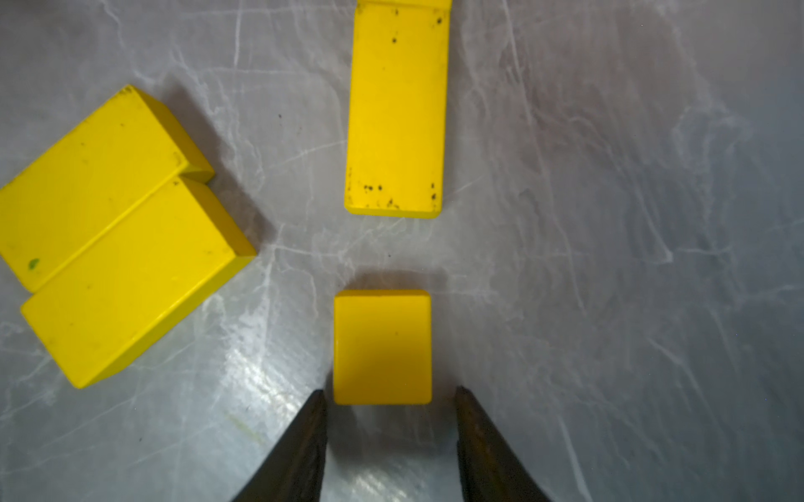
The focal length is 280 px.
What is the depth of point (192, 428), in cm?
10.0
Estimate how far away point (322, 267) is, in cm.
10.1
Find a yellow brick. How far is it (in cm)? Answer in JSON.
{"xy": [174, 249], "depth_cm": 8.6}
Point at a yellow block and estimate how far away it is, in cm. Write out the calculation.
Position in the image: (398, 107)
Edge pixels: (350, 105), (445, 109)
Apparent size = √((445 − 350)² + (109 − 105)²) = 95 px
True size ≈ 3.0 cm
Distance = focal length × true size / apparent size = 280 × 3.0 / 95 = 8.8 cm
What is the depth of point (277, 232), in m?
0.10
